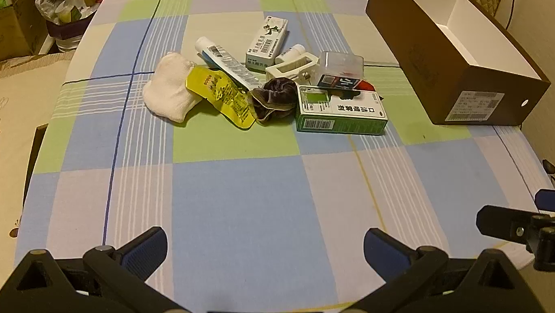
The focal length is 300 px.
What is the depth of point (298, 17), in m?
0.548
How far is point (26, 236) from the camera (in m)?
0.252
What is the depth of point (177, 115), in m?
0.354
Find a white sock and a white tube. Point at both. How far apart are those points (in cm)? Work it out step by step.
White sock: at (166, 96), depth ≈ 35.9 cm
White tube: at (213, 54), depth ≈ 41.5 cm
Offset across the image ≈ 8.7 cm
Depth offset = 41.5 - 35.9 = 5.6 cm
Straight-line distance = √(offset across the image² + depth offset²) = √(8.7² + 5.6²) = 10.3 cm
